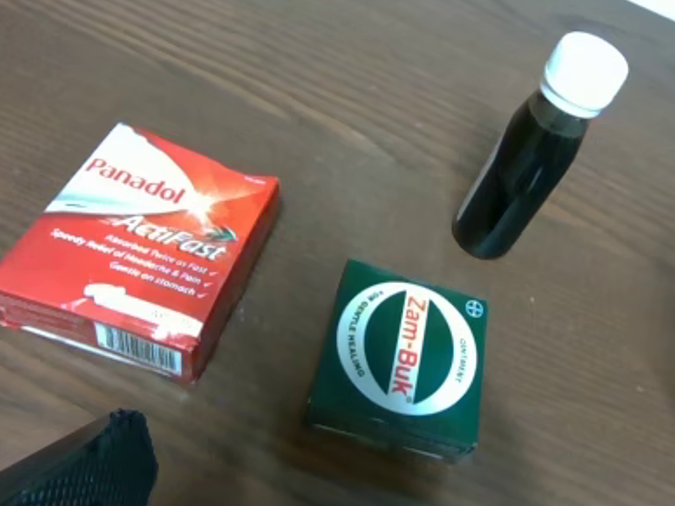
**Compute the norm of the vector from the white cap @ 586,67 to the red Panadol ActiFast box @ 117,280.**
7.4 inches

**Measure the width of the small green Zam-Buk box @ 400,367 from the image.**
2.4 inches

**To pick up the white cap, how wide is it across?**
1.2 inches

